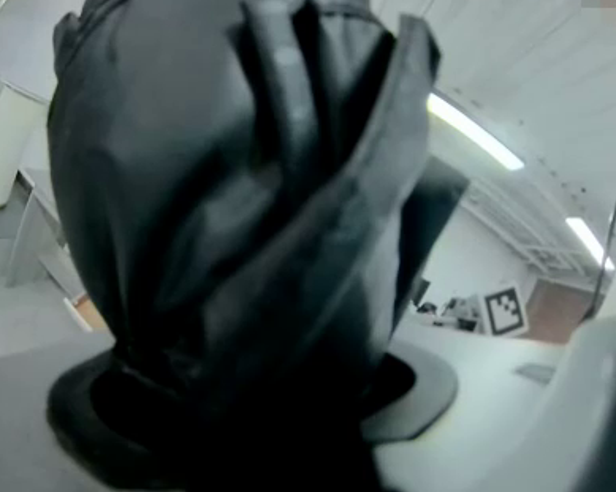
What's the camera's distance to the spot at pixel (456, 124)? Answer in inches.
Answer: 69.5 inches
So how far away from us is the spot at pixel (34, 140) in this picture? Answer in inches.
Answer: 35.7 inches
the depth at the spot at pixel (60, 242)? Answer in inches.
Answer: 36.7 inches
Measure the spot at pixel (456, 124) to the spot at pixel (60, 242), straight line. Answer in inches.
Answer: 117.4 inches
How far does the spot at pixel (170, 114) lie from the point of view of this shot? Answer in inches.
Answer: 1.8 inches
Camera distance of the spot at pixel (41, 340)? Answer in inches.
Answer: 28.3 inches
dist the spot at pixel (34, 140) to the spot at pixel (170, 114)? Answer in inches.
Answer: 88.4 inches
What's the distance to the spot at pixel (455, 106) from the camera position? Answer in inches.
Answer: 63.2 inches
